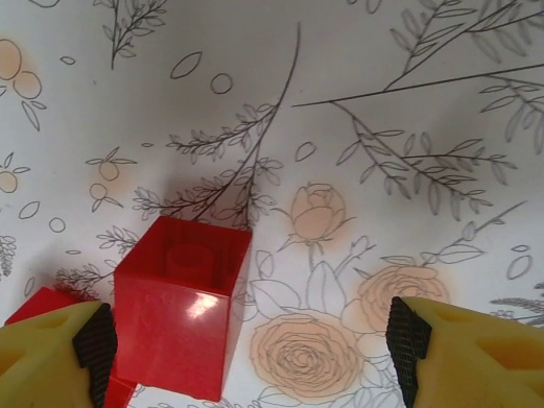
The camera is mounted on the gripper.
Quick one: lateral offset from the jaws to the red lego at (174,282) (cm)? left 1.9 cm
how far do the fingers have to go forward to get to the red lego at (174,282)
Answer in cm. around 1.0 cm
